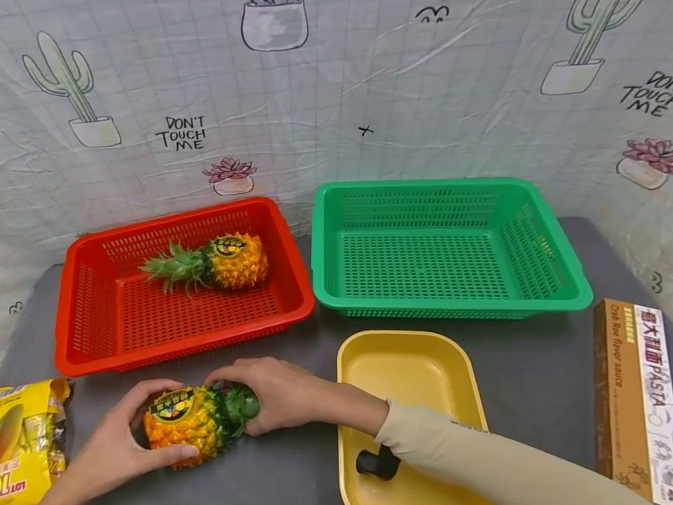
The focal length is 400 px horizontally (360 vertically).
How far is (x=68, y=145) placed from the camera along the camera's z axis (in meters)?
0.504

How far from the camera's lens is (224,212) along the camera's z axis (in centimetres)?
66.4

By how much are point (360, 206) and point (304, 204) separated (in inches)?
3.87

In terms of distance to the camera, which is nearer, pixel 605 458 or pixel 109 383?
pixel 605 458

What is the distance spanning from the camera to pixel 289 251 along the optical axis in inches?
23.48

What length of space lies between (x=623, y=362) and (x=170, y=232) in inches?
26.70

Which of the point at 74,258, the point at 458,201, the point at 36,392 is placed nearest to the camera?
the point at 36,392

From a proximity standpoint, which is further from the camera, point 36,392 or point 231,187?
point 231,187

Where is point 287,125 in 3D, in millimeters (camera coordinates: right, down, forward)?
(-71, -203, 569)

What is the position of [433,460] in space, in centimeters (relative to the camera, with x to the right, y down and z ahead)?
(8.7, 21.0, 37.9)

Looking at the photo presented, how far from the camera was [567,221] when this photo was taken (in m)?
0.792

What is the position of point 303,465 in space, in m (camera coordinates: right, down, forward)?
(-0.042, 0.292, 0.488)

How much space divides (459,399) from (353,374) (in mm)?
136

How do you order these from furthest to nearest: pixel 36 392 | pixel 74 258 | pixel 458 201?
pixel 458 201 → pixel 74 258 → pixel 36 392

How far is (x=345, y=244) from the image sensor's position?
725mm

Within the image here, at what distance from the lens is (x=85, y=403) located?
1.738ft

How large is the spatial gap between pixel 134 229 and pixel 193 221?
0.102 m

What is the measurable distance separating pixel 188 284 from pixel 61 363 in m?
0.224

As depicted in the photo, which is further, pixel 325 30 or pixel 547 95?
pixel 547 95

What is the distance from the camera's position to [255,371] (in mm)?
453

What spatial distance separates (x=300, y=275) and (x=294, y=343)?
0.125 m

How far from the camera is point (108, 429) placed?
0.399 m

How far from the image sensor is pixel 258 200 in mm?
652
